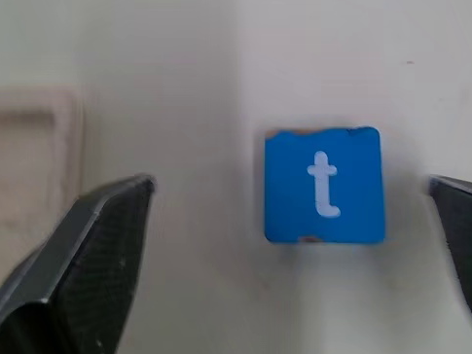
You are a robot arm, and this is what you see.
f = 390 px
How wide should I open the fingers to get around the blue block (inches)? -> 1.2 in
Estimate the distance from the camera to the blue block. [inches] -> 3.9 in
